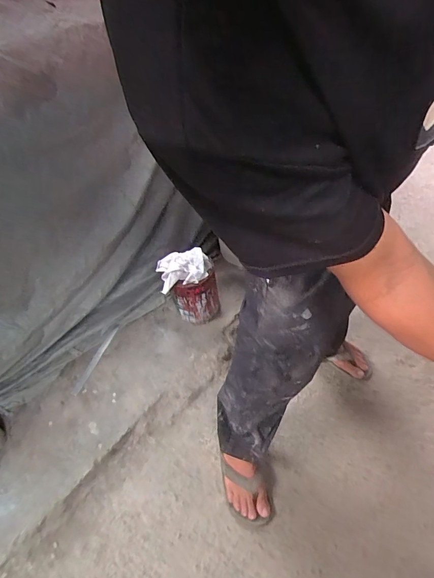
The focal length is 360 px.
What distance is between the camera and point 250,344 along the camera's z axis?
628 mm

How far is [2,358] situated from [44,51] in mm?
839

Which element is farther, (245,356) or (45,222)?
(45,222)

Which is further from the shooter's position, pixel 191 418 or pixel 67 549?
pixel 191 418

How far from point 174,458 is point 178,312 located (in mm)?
492

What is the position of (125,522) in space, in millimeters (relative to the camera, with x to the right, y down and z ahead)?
(-226, 580, 880)

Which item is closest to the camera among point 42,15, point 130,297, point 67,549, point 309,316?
point 309,316

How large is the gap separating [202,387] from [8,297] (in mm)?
624

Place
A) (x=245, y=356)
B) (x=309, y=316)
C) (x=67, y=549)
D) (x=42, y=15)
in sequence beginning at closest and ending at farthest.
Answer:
(x=309, y=316), (x=245, y=356), (x=67, y=549), (x=42, y=15)

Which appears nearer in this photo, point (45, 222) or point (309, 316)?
point (309, 316)

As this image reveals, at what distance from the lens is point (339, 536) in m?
0.839

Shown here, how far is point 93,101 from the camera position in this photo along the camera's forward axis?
1047mm

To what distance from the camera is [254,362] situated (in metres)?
0.679

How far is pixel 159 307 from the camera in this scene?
4.341ft

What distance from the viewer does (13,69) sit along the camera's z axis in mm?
902

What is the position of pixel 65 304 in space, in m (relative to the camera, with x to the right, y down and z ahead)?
(-0.479, 0.051, 1.125)

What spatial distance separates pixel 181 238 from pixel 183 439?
2.393ft

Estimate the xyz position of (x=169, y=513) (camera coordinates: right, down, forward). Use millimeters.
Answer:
(-119, 565, 891)

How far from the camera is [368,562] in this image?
31.52 inches

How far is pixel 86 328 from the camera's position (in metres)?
1.179

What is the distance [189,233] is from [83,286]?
1.540 feet

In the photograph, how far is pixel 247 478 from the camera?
0.885 m

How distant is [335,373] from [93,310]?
0.813 metres
